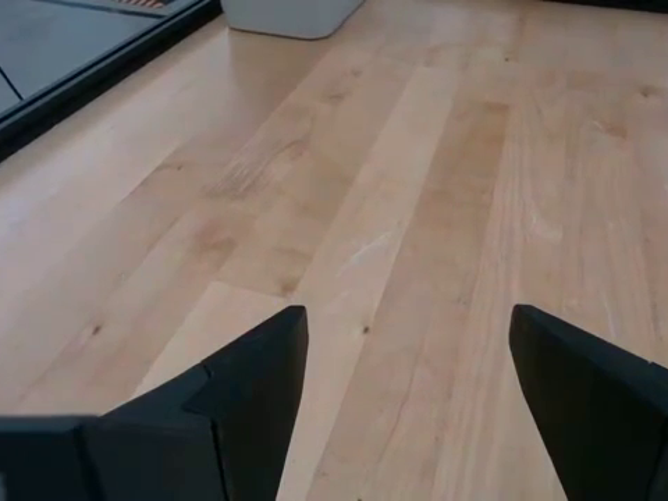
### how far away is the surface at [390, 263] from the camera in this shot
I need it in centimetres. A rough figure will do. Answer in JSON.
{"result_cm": 26}

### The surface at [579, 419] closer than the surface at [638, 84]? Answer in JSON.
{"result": true}

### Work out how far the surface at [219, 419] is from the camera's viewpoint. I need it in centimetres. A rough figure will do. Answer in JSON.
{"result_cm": 6}

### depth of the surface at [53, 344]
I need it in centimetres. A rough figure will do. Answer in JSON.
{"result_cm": 24}

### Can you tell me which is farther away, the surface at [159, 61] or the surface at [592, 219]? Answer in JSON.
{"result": "surface at [159, 61]"}

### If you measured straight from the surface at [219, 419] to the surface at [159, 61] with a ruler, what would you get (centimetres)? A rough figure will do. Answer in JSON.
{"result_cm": 48}

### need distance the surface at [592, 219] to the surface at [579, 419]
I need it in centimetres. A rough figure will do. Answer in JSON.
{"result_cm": 24}

